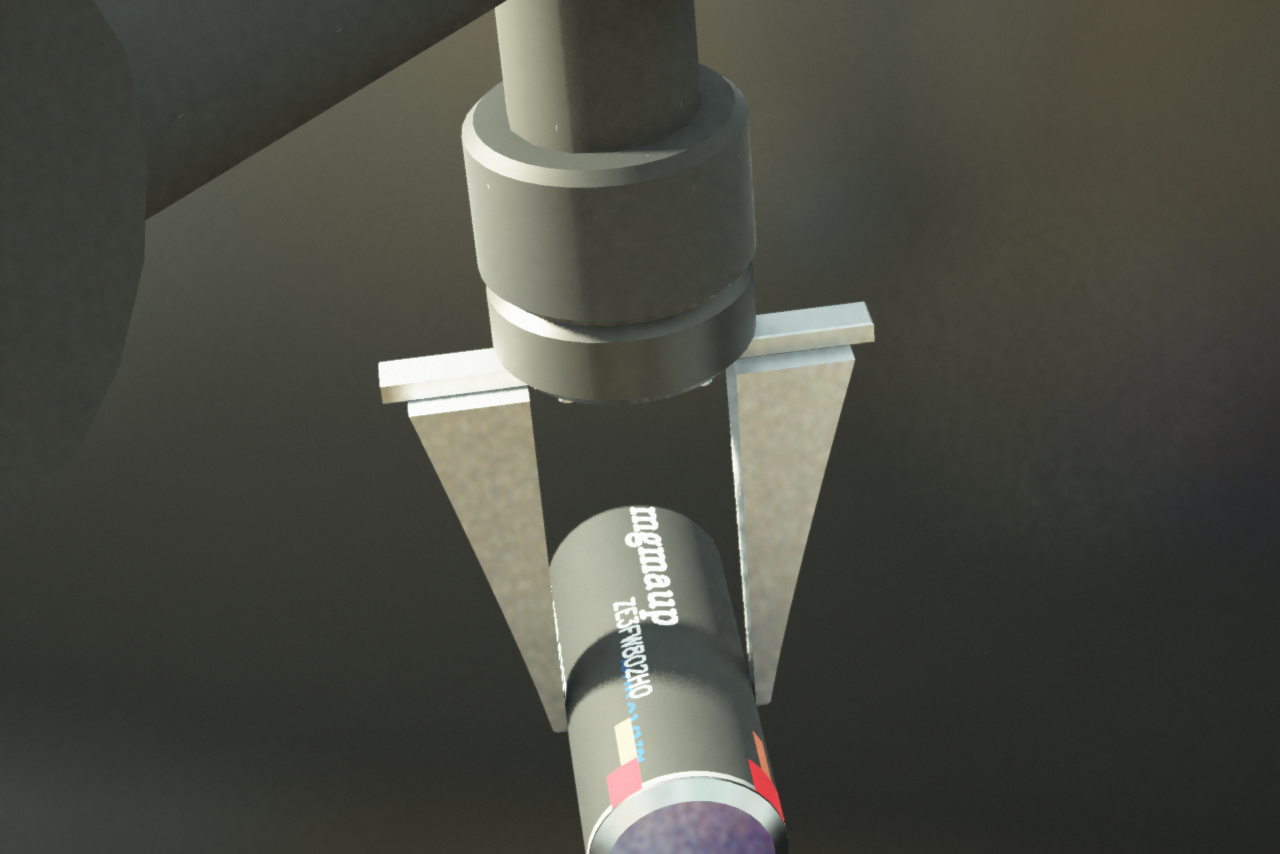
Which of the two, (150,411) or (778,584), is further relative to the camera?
(150,411)

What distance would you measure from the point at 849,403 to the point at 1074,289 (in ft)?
0.29

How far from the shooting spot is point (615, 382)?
25.86 inches

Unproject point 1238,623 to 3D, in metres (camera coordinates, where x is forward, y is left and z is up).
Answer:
(0.941, -0.210, -0.069)

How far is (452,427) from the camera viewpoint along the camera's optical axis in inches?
26.90

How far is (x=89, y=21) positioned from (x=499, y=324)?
0.36 metres

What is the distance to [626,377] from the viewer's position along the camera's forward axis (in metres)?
0.66

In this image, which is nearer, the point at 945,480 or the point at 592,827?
the point at 592,827

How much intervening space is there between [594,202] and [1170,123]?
304 millimetres

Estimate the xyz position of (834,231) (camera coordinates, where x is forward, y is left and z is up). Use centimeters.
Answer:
(91.0, -6.6, 6.6)

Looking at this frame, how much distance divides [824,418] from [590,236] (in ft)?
0.32

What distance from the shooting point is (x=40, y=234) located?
0.30 meters

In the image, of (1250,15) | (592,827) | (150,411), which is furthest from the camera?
(150,411)

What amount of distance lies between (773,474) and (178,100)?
14.21 inches

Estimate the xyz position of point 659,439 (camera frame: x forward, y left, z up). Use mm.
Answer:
(960, -7, -4)

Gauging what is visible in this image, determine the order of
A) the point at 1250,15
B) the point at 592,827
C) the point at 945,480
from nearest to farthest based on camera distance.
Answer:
the point at 592,827 < the point at 1250,15 < the point at 945,480

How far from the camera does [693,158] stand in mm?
632

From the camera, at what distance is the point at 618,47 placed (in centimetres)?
62.0

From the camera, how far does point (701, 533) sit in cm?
79.7

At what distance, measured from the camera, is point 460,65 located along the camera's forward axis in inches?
35.95

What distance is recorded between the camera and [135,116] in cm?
32.4

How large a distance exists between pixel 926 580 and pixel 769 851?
0.905 ft
